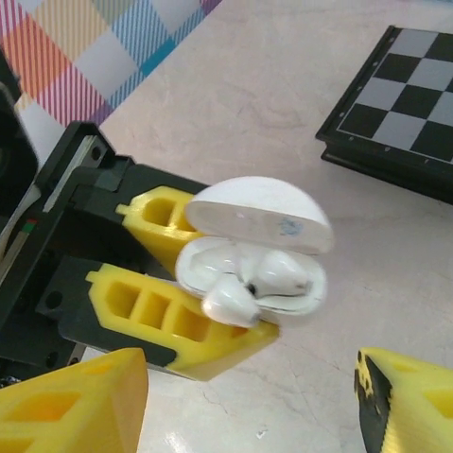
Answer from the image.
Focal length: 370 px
**Of the earbud at x=228, y=304 and the lid at x=264, y=211, which is physically wider?**
The lid

**In camera terms, the target is the lid at x=264, y=211: what left/right, up/down and forward/back move should the earbud at x=228, y=304 make to get there?**
Right 10 mm / up 26 mm / forward 9 mm

